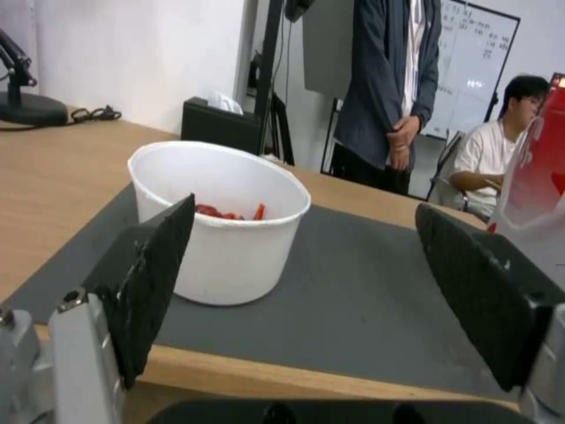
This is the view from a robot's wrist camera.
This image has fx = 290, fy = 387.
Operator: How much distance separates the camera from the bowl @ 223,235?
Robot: It's 28.3 centimeters away.
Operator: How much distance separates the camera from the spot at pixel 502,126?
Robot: It's 201.5 centimeters away.
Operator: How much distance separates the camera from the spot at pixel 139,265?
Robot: It's 8.4 centimeters away.
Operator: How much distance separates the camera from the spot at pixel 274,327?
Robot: It's 32.7 centimeters away.
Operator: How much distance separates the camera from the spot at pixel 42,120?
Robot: It's 62.4 centimeters away.
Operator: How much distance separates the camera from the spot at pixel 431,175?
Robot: It's 317.0 centimeters away.
